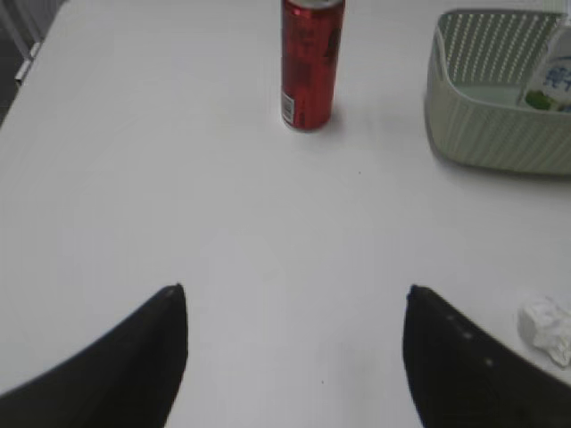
**What is the depth gap between the gripper fingertips and the milk near (550, 80), along the approach direction only?
(A) 36.2 cm
(B) 17.0 cm**
(A)

**Side of the milk near (550, 80) with respect to the end effector: left or right?
(A) left
(B) right**
(B)

**Is moving up or moving down in the wrist cam view what aims the gripper at the milk near (550, 80)?
(A) up
(B) down**
(A)

